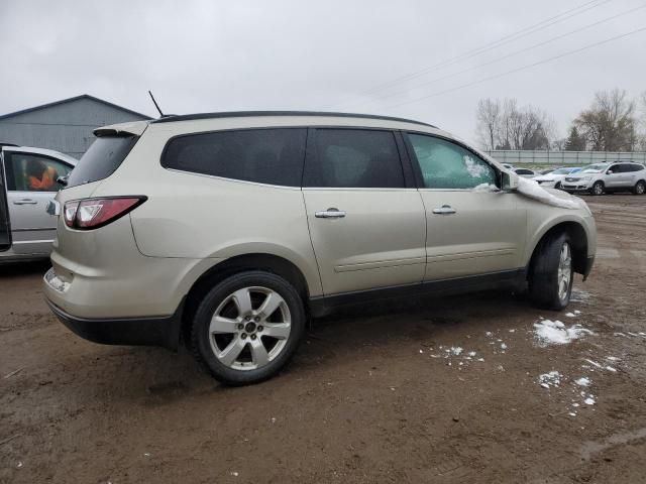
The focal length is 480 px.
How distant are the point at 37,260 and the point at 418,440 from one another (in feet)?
20.8

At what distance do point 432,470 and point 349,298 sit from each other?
1.35 m

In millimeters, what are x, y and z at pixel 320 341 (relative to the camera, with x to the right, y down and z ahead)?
(-20, 794, 3832)

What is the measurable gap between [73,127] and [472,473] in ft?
88.2

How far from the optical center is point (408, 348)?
12.0 ft

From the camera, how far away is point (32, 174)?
623cm

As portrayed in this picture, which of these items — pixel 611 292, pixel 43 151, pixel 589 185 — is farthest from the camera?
pixel 589 185

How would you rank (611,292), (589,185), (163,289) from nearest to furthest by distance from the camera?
1. (163,289)
2. (611,292)
3. (589,185)

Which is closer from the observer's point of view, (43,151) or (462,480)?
(462,480)

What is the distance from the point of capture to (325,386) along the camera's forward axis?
3.03m

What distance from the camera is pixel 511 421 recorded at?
2615mm

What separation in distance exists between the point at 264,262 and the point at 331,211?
1.84ft

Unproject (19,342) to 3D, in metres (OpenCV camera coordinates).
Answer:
(-2.47, 0.82, 3.91)

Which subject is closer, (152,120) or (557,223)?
(152,120)

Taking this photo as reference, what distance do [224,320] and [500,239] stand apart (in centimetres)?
243

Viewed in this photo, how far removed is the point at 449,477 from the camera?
2174mm

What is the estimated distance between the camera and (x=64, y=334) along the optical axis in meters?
4.08

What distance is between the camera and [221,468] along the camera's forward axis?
2.24 meters

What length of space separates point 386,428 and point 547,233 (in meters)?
2.78

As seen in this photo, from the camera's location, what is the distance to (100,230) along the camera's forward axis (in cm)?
262

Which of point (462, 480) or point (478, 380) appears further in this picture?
point (478, 380)

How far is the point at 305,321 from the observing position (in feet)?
10.6

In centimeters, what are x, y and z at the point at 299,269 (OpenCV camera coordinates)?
(-16, 18, 314)
